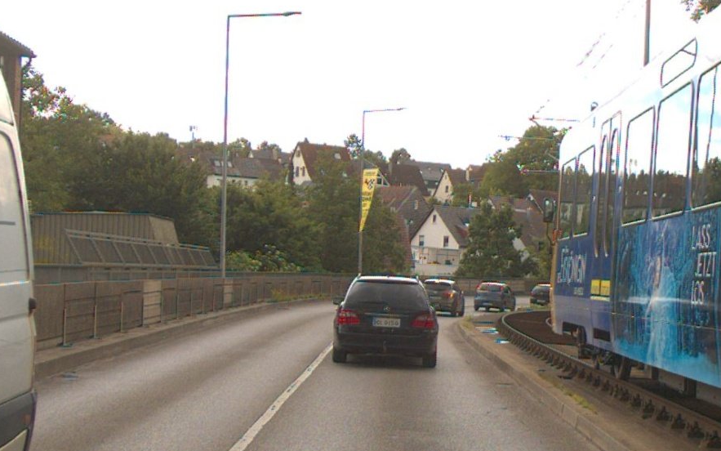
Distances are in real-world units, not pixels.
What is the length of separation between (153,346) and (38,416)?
59.4 ft

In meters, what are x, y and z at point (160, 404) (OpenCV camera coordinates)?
(-2.25, 1.92, 14.94)

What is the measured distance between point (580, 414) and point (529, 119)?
100 ft

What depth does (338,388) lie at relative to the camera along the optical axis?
1755cm

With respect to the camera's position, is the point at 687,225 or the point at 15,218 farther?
the point at 687,225

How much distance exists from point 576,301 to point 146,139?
59.6 metres

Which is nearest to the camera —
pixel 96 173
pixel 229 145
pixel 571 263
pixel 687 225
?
pixel 687 225

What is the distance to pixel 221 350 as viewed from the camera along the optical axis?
2459 centimetres

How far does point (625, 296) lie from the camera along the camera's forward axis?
1398 centimetres

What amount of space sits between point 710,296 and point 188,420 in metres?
5.55

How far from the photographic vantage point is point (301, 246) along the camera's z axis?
259 feet

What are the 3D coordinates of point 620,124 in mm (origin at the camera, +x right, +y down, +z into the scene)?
(3020, -1124, 15242)

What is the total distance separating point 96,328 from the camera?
22376 millimetres

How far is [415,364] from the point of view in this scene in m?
23.2

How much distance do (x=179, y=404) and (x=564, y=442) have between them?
4.78 metres

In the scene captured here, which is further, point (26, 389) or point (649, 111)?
point (649, 111)

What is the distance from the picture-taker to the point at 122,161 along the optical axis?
2913 inches

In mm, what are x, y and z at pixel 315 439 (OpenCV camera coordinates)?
(-413, 1874, 12133)

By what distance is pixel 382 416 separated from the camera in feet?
46.8

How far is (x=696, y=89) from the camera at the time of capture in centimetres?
1163

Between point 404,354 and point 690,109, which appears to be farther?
point 404,354

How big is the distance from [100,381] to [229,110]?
3319cm

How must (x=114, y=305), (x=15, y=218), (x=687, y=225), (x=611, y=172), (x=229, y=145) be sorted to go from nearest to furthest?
(x=15, y=218), (x=687, y=225), (x=611, y=172), (x=114, y=305), (x=229, y=145)
